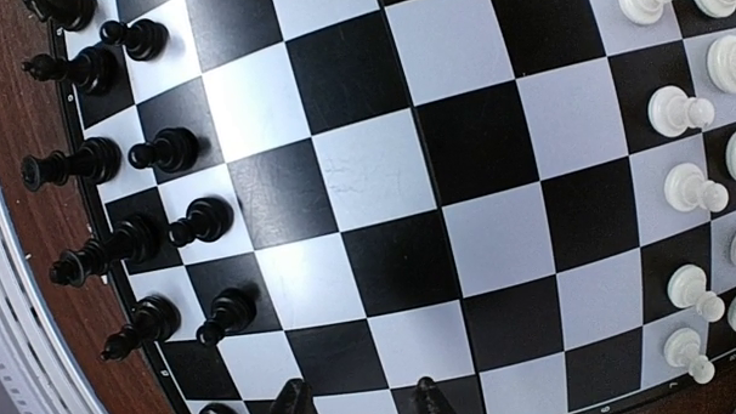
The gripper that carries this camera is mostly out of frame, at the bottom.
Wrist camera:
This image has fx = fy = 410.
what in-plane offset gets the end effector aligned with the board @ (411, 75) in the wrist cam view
Right: 1.5 cm and up: 6.6 cm.
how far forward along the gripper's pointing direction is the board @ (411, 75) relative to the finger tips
5.8 cm.
